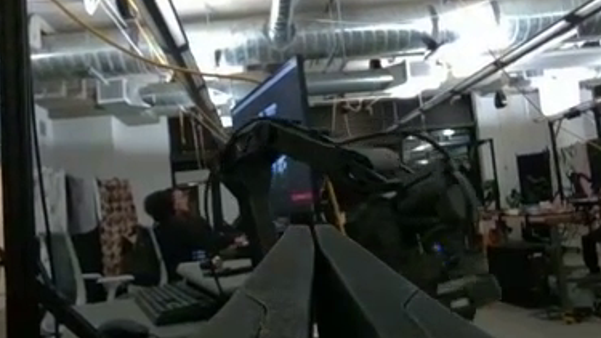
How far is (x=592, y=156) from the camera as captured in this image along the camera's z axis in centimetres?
420.7

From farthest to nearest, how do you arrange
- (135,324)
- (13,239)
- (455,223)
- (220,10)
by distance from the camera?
1. (220,10)
2. (135,324)
3. (13,239)
4. (455,223)

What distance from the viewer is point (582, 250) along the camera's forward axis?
14.051 feet

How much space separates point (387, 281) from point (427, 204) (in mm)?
516

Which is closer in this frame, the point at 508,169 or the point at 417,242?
the point at 417,242

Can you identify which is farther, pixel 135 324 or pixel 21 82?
pixel 135 324

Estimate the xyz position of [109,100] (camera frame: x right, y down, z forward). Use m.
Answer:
(-1.881, -0.678, 4.986)

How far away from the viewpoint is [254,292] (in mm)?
74

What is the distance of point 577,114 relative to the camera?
5.058m

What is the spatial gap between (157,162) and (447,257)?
189.52 inches

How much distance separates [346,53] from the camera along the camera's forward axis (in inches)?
180.20

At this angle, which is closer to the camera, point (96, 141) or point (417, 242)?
point (417, 242)

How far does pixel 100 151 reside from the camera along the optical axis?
5052 millimetres

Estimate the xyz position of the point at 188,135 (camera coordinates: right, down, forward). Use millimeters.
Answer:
(-1140, -341, 5190)

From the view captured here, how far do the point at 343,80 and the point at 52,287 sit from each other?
179.46 inches

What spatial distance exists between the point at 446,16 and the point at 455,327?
474.0 cm

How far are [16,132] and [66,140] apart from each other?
4682 mm

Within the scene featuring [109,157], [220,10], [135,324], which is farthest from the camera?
[109,157]

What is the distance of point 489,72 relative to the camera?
506.9 centimetres

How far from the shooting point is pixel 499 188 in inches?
197.93

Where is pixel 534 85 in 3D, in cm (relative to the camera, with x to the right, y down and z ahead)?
(225.6, -81.0, 515.1)

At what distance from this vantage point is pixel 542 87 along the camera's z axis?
5.113 meters

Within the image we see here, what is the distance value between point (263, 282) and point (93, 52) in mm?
4490
